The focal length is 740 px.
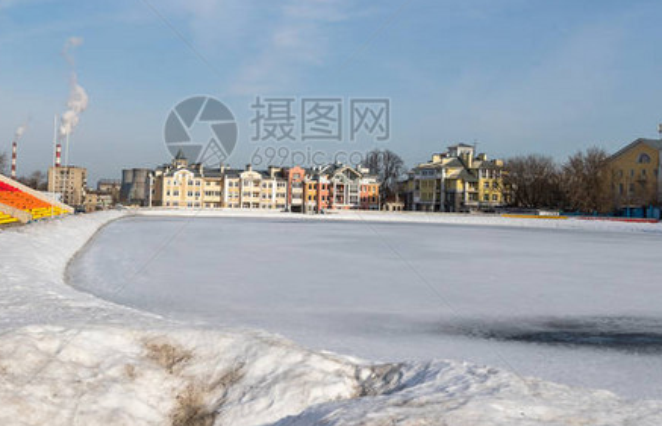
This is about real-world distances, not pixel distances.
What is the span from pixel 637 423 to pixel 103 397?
17.3ft

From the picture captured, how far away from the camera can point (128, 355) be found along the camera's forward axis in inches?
369

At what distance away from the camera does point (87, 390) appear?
327 inches

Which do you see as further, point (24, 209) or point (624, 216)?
point (624, 216)

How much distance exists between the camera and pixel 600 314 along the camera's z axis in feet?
52.8

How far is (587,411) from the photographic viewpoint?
6307 mm

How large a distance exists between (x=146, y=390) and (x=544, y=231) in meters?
55.2

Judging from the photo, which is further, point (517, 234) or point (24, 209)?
point (517, 234)

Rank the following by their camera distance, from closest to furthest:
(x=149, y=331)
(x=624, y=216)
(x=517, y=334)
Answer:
(x=149, y=331), (x=517, y=334), (x=624, y=216)

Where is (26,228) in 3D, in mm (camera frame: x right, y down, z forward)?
(-14694, 729, 35146)

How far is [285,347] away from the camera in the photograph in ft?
31.2

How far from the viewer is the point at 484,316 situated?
15.4 m

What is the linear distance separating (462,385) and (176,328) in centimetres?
468

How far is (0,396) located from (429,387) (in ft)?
14.5

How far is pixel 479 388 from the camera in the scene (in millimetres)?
7285

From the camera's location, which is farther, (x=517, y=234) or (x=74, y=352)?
(x=517, y=234)

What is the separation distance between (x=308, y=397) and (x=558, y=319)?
8.67 meters

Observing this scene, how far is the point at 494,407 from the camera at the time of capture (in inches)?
248

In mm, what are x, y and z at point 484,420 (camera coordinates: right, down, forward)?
(1095, 1486, 5691)

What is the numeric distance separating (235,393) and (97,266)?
17.3 m

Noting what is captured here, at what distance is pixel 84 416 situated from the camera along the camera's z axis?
307 inches

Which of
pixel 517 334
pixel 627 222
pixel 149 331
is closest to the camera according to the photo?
pixel 149 331

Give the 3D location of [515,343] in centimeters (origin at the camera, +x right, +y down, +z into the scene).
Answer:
(292, 204, 1242)
